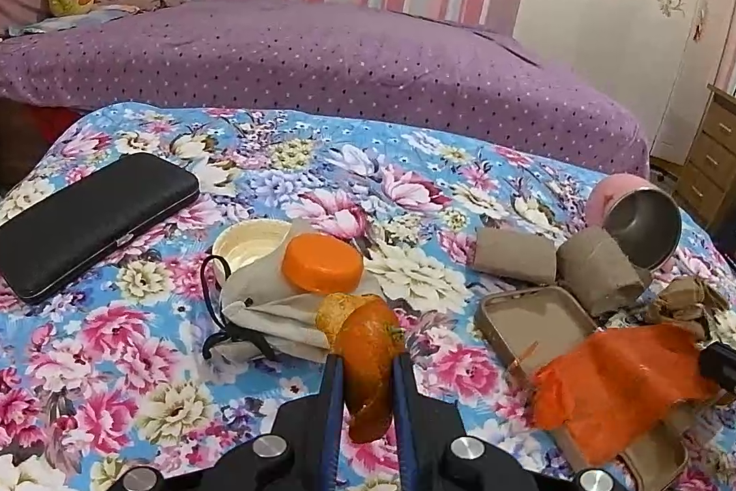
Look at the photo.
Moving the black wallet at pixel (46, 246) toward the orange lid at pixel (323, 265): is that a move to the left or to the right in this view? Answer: Right
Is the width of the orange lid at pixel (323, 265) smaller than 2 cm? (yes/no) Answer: No
